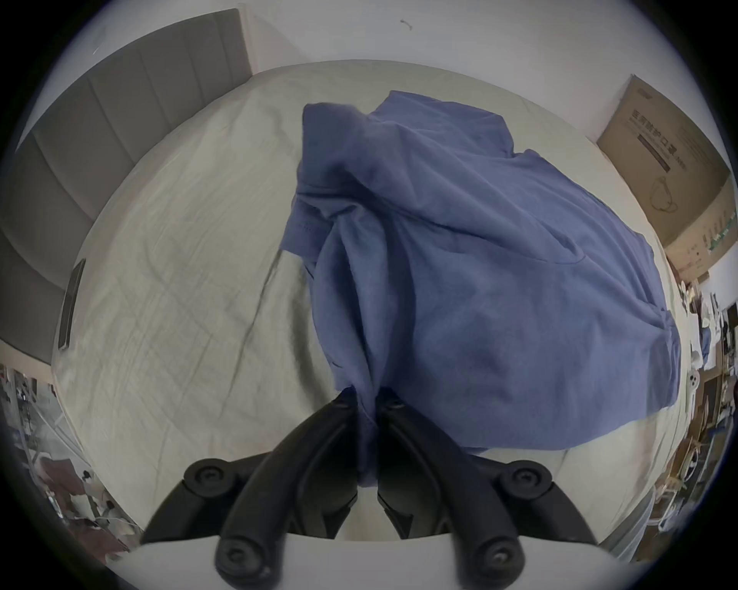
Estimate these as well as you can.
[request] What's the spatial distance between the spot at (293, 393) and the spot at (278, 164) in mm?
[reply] 206
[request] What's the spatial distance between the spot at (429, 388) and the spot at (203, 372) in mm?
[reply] 142
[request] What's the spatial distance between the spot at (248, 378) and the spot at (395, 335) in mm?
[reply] 91
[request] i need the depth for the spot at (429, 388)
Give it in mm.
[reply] 108
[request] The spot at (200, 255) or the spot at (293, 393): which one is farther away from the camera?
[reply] spot at (200, 255)
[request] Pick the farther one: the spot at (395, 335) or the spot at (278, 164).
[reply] spot at (278, 164)
